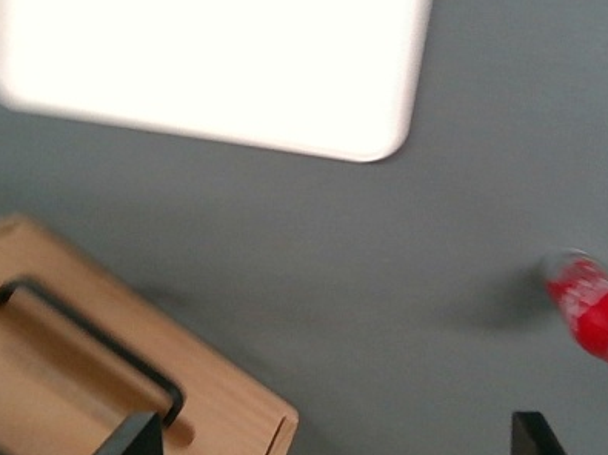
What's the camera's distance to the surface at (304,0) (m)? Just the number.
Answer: 0.511
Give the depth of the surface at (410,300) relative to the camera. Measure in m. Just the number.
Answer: 0.560
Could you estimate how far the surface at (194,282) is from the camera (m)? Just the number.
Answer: 0.598
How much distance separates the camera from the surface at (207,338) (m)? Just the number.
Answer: 0.612
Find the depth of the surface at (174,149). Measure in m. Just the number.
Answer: 0.567
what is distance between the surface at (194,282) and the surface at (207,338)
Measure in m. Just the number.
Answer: 0.061
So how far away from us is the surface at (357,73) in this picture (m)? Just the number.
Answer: 0.517
